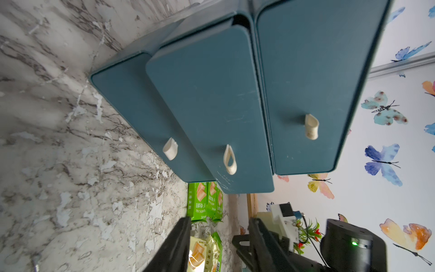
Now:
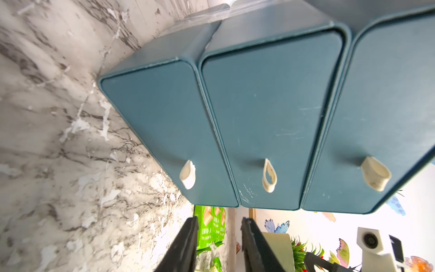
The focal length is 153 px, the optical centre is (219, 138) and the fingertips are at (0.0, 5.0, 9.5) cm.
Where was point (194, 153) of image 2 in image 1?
[172, 132]
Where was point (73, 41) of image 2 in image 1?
[68, 49]
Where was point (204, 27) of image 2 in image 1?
[170, 26]
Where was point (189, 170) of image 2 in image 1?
[170, 144]
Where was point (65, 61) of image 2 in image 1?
[64, 64]
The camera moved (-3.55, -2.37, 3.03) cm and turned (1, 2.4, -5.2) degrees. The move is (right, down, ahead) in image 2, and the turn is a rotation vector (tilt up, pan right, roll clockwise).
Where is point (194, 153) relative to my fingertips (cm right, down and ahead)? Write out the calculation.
Match in image 1: (172, 132)
Lens distortion: small
Corrected for the turn = (172, 132) rotated by (-1, -2.4, 5.2) degrees = (166, 130)
Disparity in x = 166 - 194 = -28 px
Pixels from centre = 166 - 219 = -53 px
Depth = (focal length * move right - pixels from centre * move ahead) / disparity = (153 * (-3.55) - (-53) * 3.03) / (-28) = (-543.15 - (-160.59)) / (-28) = -382.56 / (-28) = 13.7 cm
Right of the camera = (x - centre x) * depth / focal length = (194 - 219) * 13.7 / 153 = -2.2 cm
Down from the camera = (y - centre y) * depth / focal length = (153 - 138) * 13.7 / 153 = 1.3 cm
Offset = (right, down, depth) - fingertips = (-2.2, 1.3, 13.7) - (0.0, 5.0, 9.5) = (-2.2, -3.7, 4.2) cm
Would closing now pinch that exact spot? no
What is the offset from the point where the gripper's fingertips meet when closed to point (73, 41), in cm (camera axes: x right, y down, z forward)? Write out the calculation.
Match in image 1: (68, 49)
Lens distortion: small
Corrected for the turn = (68, 49) rotated by (-1, -2.4, 5.2) degrees = (66, 35)
Disparity in x = 66 - 73 = -7 px, too small to triangulate
Estimated depth: about 9.7 cm
Right of the camera: about -9.3 cm
Down from the camera: about -5.8 cm
Offset = (right, down, depth) - fingertips = (-9.3, -5.8, 9.7) - (0.0, 5.0, 9.5) = (-9.3, -10.8, 0.2) cm
Would closing now pinch that exact spot? no
